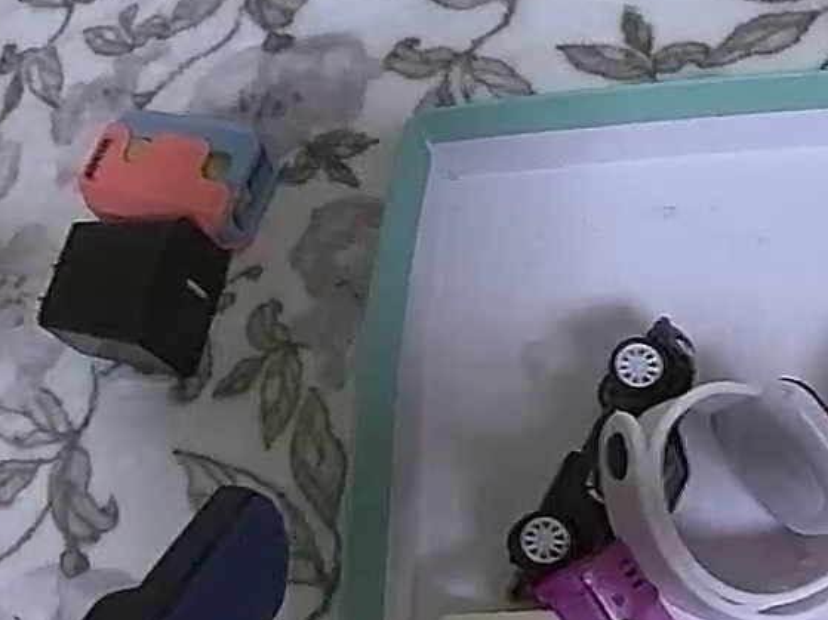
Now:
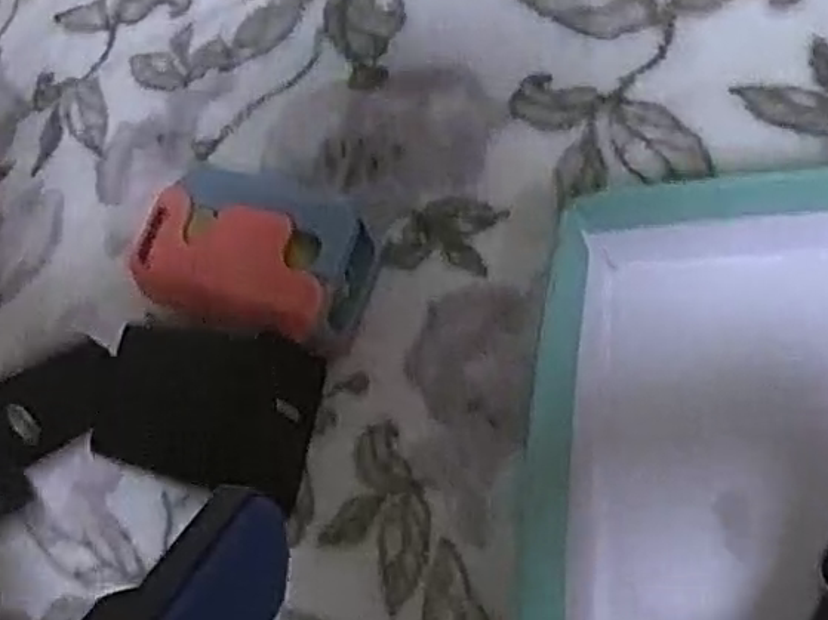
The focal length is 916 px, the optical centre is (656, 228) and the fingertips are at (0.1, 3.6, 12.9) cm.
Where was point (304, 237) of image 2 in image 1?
[218, 155]
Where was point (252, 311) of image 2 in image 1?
[172, 209]
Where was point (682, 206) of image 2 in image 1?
[502, 119]
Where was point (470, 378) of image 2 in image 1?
[340, 263]
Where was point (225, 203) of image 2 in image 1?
[157, 133]
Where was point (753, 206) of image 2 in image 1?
[558, 120]
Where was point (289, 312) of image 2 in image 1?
[202, 211]
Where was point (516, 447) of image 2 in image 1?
[366, 309]
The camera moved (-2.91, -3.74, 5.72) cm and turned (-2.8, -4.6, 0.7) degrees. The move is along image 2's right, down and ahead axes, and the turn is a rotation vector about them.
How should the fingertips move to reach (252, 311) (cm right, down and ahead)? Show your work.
Match in image 1: (172, 209)
Lens distortion: noticeable, but triangulation still works here
With the camera's turn undone = (172, 209) rotated by (2.8, 4.6, -0.7) degrees = (261, 171)
Parallax in y = 171 - 311 = -140 px
Pixels from centre = 171 - 228 = -57 px
Depth = (focal length * move down - pixels from centre * move ahead) / parallax = (916 * (-3.74) - (-57) * 5.72) / (-140) = (-3425.84 - (-326.04)) / (-140) = -3099.8 / (-140) = 22.1 cm
Right of the camera ≈ -10.5 cm
Down from the camera ≈ 2.1 cm
Offset = (right, down, depth) - fingertips = (-10.5, 2.1, 22.1) - (0.1, 3.6, 12.9) = (-10.6, -1.5, 9.2) cm
Would the fingertips close on that exact spot? no
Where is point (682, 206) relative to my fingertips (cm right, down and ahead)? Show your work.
Match in image 1: (502, 119)
Lens distortion: small
With the camera's turn undone = (502, 119) rotated by (2.8, 4.6, -0.7) degrees = (574, 76)
Parallax in y = 76 - 206 = -130 px
Pixels from centre = 76 - 228 = -152 px
Depth = (focal length * move down - pixels from centre * move ahead) / parallax = (916 * (-3.74) - (-152) * 5.72) / (-130) = (-3425.84 - (-869.44)) / (-130) = -2556.4 / (-130) = 19.7 cm
Right of the camera = (x - centre x) * depth / focal length = (682 - 656) * 19.7 / 916 = 0.6 cm
Down from the camera = (y - centre y) * depth / focal length = (206 - 228) * 19.7 / 916 = -0.5 cm
Offset = (right, down, depth) - fingertips = (0.6, -0.5, 19.7) - (0.1, 3.6, 12.9) = (0.5, -4.1, 6.8) cm
Would the fingertips close on that exact spot? no
